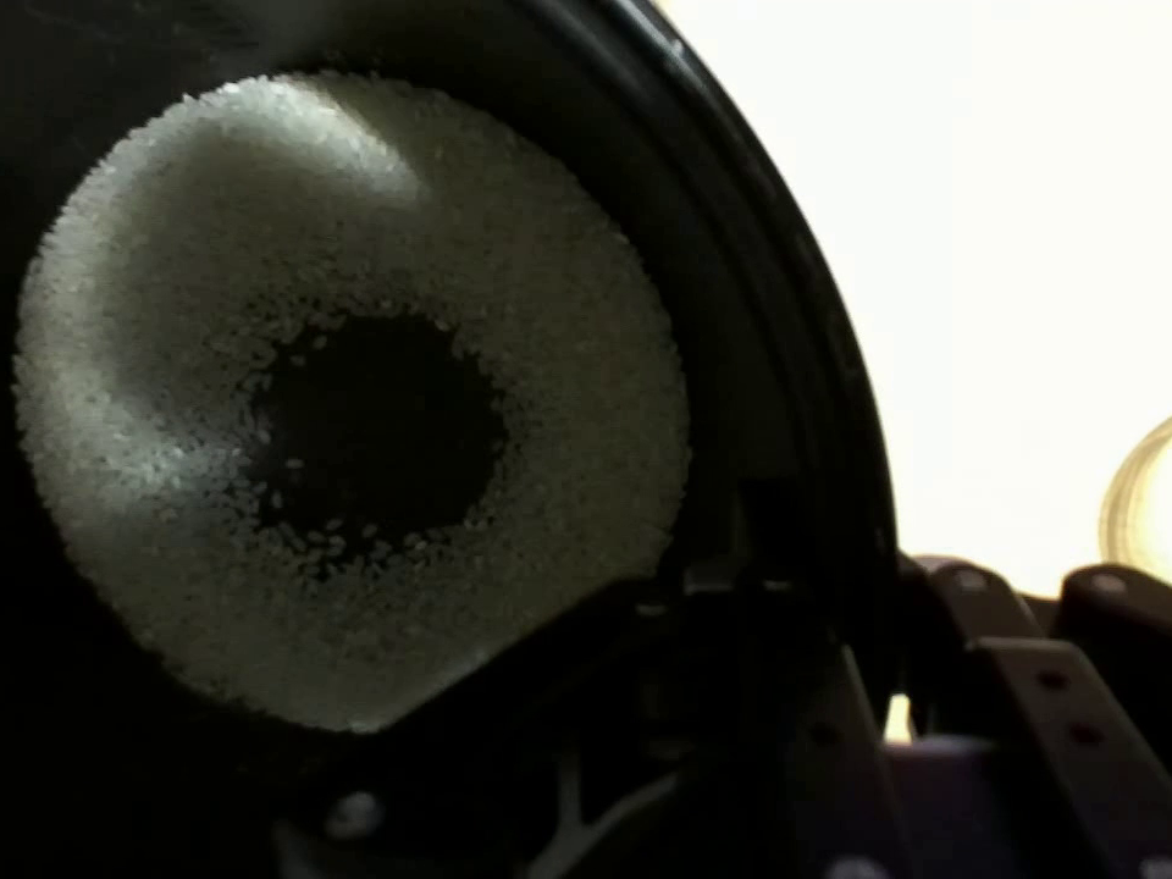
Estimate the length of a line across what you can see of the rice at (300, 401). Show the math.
Real span ≈ 14.8 cm
Endpoints: (63, 538), (613, 223)
Span in the image = sqrt((613 - 63)^2 + (538 - 223)^2) = 634 px
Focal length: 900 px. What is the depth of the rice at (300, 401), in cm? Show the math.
Depth = focal length * real span / span in the image = 900 * 14.8 / 634 = 21.0 cm
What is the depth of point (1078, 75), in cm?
44.2
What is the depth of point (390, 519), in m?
0.216
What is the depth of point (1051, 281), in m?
0.472
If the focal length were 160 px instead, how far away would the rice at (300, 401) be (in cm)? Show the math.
Depth = focal length * real span / span in the image = 160 * 14.8 / 634 = 3.7 cm
